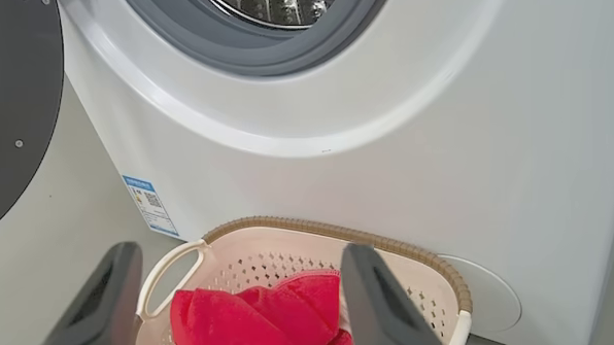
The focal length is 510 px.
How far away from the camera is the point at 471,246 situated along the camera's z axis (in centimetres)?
44.8

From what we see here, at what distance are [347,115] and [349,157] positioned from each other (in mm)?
36

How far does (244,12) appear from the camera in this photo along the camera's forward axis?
0.52 m

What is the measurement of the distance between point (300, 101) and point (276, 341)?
0.21m

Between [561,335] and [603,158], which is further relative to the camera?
[561,335]

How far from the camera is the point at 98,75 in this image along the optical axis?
56.8cm

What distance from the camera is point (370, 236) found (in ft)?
1.63

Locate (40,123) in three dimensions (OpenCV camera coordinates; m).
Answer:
(-0.279, -0.052, 0.497)

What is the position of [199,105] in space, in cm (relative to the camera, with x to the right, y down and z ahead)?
(-11.6, -7.3, 53.7)

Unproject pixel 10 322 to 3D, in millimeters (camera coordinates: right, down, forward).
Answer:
(-438, 225, 693)

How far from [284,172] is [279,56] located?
12.3 centimetres

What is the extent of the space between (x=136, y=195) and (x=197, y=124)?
233 mm

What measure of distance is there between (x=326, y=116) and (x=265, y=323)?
0.19 meters

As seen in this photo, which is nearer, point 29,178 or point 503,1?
point 503,1

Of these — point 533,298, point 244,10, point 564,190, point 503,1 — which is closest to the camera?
point 503,1

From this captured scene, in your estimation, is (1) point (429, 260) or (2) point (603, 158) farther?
(1) point (429, 260)

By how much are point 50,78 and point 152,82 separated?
10.8cm

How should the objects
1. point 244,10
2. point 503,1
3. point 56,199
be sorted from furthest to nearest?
point 56,199 > point 244,10 > point 503,1

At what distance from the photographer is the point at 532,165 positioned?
371mm

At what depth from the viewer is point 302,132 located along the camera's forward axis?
19.15 inches

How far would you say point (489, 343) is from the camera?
53.5 cm

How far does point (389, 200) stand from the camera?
0.46 meters

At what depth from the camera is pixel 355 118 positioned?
44.1cm
